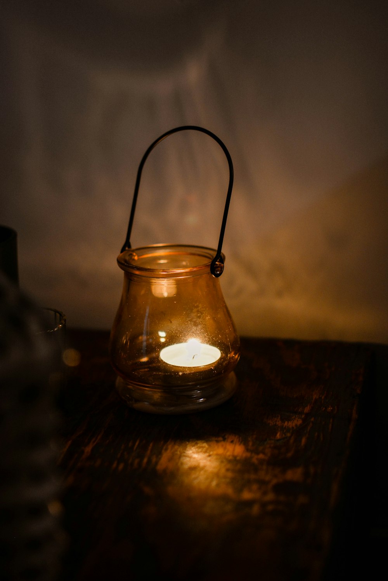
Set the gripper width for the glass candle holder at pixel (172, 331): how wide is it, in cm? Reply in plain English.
The span of the glass candle holder at pixel (172, 331) from edge to edge is 7.6 centimeters.
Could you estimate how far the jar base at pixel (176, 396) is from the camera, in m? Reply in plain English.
The z-distance from the camera to the jar base at pixel (176, 396) is 0.460 meters.
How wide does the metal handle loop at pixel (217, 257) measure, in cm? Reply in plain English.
Measured across, the metal handle loop at pixel (217, 257) comes to 6.3 centimeters.
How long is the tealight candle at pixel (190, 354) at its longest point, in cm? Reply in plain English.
At its longest, the tealight candle at pixel (190, 354) measures roughly 3.7 centimeters.
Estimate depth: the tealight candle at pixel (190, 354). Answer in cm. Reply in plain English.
In this image, the depth of the tealight candle at pixel (190, 354) is roughly 46.8 centimeters.
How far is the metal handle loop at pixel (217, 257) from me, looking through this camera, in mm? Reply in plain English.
The distance from the camera to the metal handle loop at pixel (217, 257) is 460 millimeters.
